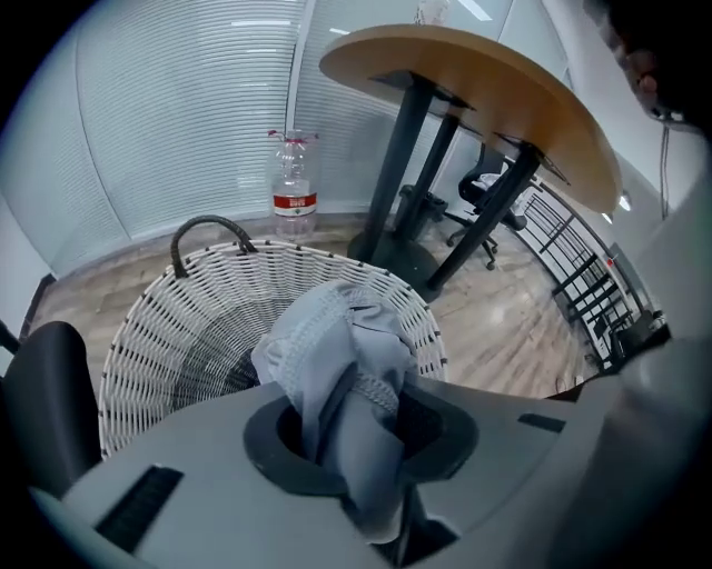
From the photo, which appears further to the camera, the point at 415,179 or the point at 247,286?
the point at 415,179

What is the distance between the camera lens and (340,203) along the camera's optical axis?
1089 mm

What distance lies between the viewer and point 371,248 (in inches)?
28.88

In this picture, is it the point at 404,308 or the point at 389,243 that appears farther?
the point at 389,243

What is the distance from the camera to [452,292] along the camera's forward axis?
92.9 centimetres

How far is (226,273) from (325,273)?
0.167 metres

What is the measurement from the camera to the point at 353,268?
10.15 inches

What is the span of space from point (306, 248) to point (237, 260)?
0.114 m

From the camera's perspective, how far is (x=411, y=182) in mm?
1080

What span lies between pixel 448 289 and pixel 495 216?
526 millimetres

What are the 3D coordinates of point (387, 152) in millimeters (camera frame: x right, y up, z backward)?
(95, 418, -432)

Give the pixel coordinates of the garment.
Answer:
(333, 357)

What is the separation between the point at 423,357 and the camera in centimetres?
21.2

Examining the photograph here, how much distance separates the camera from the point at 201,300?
0.738ft

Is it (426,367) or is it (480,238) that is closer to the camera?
(426,367)

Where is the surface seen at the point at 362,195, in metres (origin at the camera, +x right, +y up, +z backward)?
(0.037, 0.657, -1.094)

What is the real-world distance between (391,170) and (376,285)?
0.421 m

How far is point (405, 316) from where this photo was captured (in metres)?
0.263
